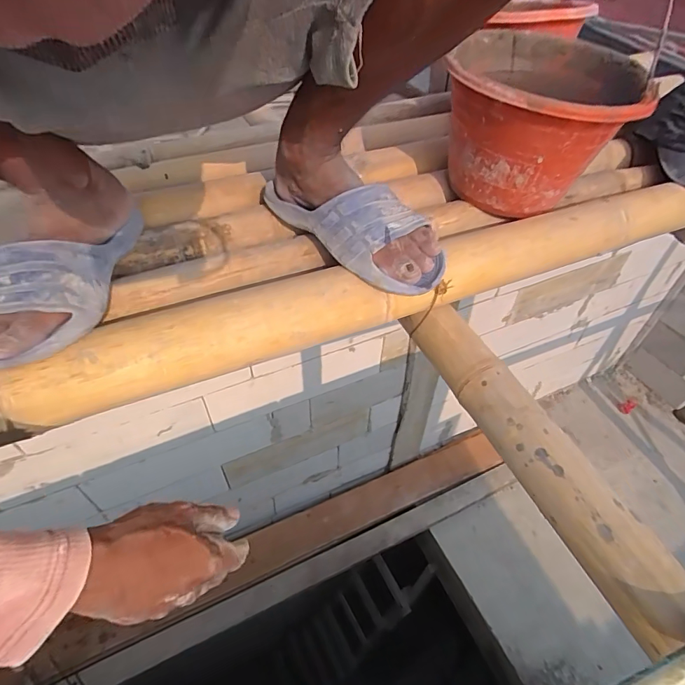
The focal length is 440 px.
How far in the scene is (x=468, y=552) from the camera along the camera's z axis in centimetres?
180.7

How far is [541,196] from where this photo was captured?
21.54 inches

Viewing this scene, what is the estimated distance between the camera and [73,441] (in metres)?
1.09

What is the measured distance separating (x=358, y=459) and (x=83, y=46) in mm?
1830

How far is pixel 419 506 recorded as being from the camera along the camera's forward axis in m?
1.91

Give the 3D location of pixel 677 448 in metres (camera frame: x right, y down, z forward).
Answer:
(1.604, 0.508, 2.088)

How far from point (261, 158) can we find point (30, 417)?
546 millimetres

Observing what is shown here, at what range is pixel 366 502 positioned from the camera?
191.4cm

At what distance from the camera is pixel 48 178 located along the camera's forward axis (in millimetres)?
387

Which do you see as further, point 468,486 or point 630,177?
point 468,486

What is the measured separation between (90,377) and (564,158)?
0.54 metres

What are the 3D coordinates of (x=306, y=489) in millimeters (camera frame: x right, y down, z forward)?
(-154, 628, 1866)

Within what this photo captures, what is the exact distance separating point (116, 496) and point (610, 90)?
58.27 inches

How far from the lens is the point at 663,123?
668 mm

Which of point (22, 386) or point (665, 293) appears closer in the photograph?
point (22, 386)

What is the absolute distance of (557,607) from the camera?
166.6 cm

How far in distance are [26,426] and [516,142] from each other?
56.1 cm

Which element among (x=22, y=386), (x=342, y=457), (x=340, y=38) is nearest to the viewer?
(x=340, y=38)

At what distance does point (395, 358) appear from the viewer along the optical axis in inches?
59.31

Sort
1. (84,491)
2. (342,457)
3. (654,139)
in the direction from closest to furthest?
(654,139) → (84,491) → (342,457)

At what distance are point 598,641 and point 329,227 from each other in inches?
73.70

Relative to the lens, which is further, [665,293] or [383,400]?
[665,293]

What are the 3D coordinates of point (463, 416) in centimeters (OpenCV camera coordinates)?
(58.2, 35.6, 210.3)
